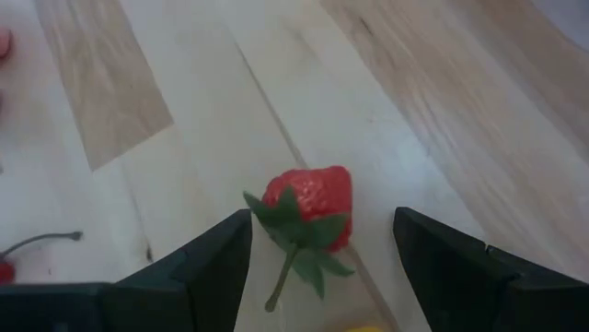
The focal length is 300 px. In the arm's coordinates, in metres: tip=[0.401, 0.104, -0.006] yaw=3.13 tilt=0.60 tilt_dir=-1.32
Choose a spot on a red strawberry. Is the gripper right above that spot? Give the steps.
Red strawberry: at (308, 207)
Spot straight below the gripper: (324, 219)
Error right in the image ≈ -0.004 m
Error up in the image ≈ 0.003 m
Image right, in the arm's axes = (cos(yaw), sin(yaw)) = (cos(3.13), sin(3.13)) = (-1.000, 0.012)
Image up, in the arm's axes = (-sin(yaw), cos(yaw)) = (-0.012, -1.000)
Move = error right · image right + error up · image up = -0.004 · (-1.000, 0.012) + 0.003 · (-0.012, -1.000) = (0.004, -0.003) m
New position = tip + move = (0.401, 0.104) + (0.004, -0.003) = (0.405, 0.101) m
Length of the move = √(0.004² + (-0.003)²) = 0.005 m
Lined up (within 0.02 m)? 0.005 < 0.02, so yes
